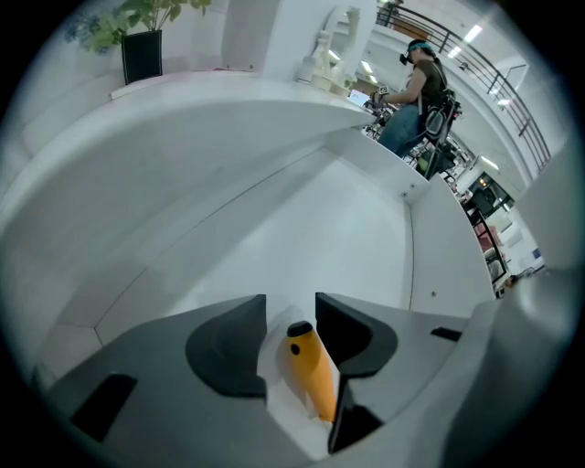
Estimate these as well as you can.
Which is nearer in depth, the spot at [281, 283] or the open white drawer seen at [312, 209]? spot at [281, 283]
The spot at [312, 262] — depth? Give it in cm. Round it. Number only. 15
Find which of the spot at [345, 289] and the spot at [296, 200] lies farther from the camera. spot at [296, 200]
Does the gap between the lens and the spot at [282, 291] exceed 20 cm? No
